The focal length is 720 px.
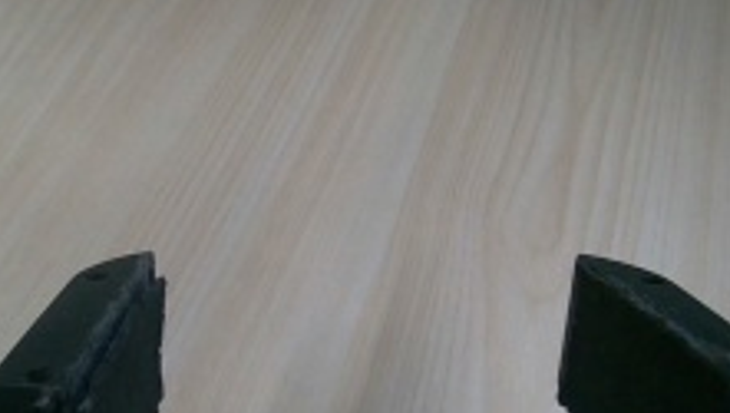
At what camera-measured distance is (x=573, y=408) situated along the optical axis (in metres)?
0.104

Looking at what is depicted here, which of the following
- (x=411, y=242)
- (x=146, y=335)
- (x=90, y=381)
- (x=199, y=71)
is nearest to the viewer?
(x=90, y=381)

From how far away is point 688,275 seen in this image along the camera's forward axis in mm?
181

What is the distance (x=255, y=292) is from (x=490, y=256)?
0.057 m

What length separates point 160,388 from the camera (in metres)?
0.102

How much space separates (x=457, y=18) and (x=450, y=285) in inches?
3.79

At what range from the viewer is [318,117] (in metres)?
0.193

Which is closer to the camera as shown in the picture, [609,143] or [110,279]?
[110,279]

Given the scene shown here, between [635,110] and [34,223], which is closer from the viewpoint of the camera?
[34,223]

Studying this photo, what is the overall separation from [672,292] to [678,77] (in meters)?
0.153

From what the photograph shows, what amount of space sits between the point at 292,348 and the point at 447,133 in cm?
7.7

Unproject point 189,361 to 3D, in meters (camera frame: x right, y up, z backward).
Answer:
(-0.037, -0.032, -0.145)

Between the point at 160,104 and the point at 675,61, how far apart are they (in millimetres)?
155

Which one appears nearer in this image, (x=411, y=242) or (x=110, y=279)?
(x=110, y=279)

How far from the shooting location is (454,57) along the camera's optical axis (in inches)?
8.47

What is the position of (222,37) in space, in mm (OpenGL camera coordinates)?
(-41, 48, -205)

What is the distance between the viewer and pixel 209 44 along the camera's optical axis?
0.664 ft

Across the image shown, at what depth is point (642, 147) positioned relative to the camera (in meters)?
0.205

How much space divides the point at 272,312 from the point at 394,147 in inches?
2.33

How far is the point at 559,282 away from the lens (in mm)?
173

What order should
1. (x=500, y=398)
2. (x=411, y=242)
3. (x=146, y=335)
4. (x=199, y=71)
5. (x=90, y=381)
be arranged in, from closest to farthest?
(x=90, y=381)
(x=146, y=335)
(x=500, y=398)
(x=411, y=242)
(x=199, y=71)

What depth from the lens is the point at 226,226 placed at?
0.167 metres

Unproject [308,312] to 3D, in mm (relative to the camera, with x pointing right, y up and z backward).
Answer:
(-13, -23, -157)
